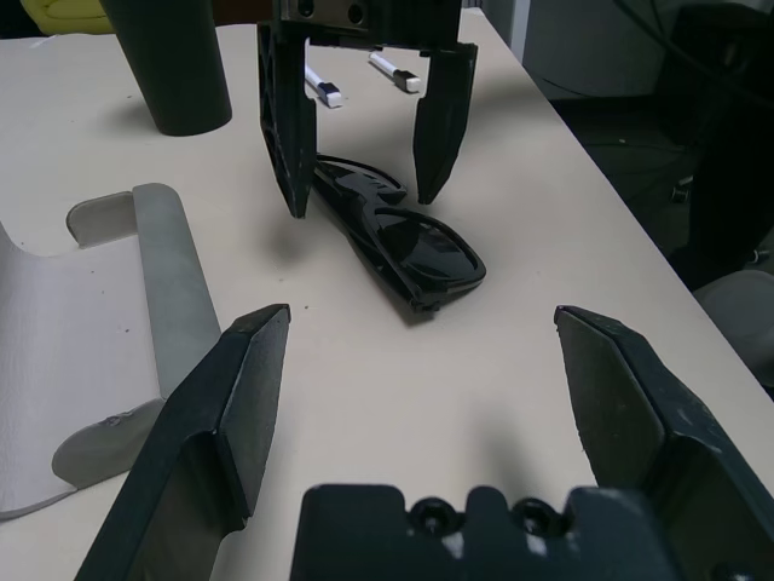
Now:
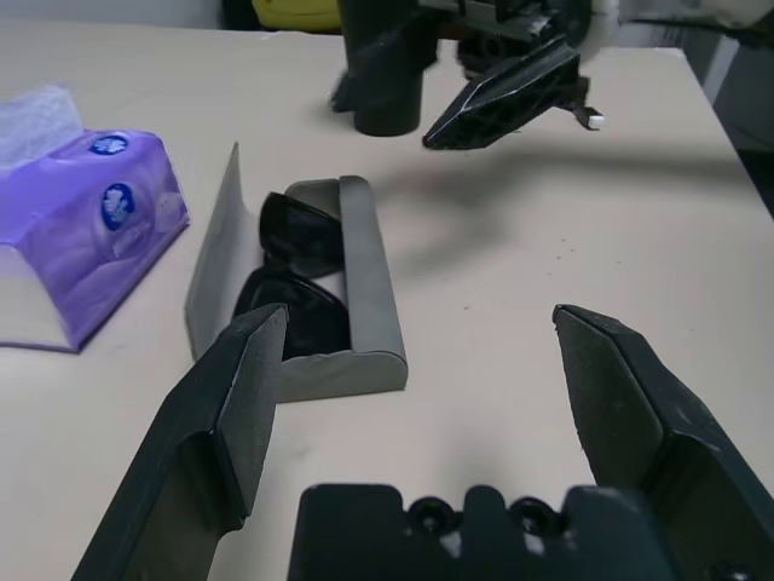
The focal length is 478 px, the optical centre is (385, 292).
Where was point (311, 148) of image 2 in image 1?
[106, 160]
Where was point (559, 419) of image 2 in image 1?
[423, 410]
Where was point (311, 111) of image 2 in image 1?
[103, 118]
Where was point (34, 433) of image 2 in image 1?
out of view
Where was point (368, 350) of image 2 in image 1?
hidden
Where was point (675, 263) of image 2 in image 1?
[510, 214]
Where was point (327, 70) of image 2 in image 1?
[118, 71]
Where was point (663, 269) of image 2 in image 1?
[500, 223]
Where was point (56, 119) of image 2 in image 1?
out of view
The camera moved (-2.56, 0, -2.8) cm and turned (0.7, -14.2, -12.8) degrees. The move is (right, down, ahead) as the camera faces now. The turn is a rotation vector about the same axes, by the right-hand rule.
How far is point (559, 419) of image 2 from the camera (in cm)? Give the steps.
Match in image 1: (423, 410)
Lens distortion: small
Without the rotation = (423, 410) rotated by (-0.7, 14.2, 12.8) degrees = (517, 441)
Disparity in x = 517 − 559 = -42 px
Pixels from centre = 517 − 385 = 132 px
Depth = (focal length × move right − pixels from centre × move ahead) ÷ disparity = (478 × (-2.56) − 132 × (-2.8)) ÷ (-42) = (-1223.68 − (-369.6)) ÷ (-42) = -854.08 ÷ (-42) = 20.3 cm
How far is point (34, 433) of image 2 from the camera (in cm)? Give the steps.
Match in image 1: out of view, so can't triangulate
Estimated depth ≈ 19.9 cm
